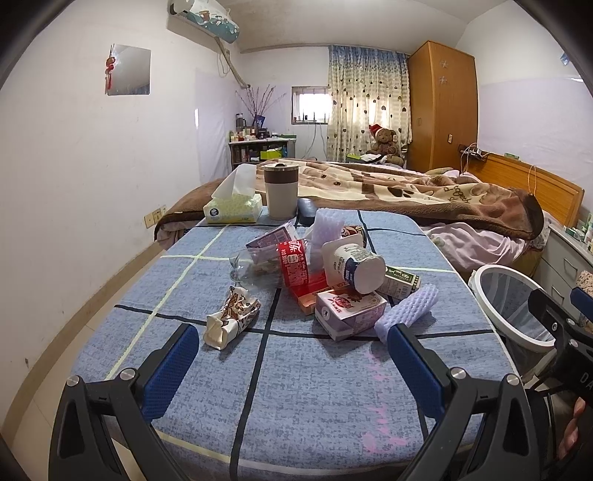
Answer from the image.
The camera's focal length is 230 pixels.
What's the distance to the surface at (371,208) from the camera position? Use meters. Just the number. Answer: 0.68
Is the surface at (223,155) nearer to the camera than the surface at (177,126), or the other way round? Answer: surface at (177,126)
distance from camera to the surface at (174,217)? Use meters. Just the number. Answer: 0.77
distance camera the surface at (397,309)
Use meters. Just the number. Answer: 0.24
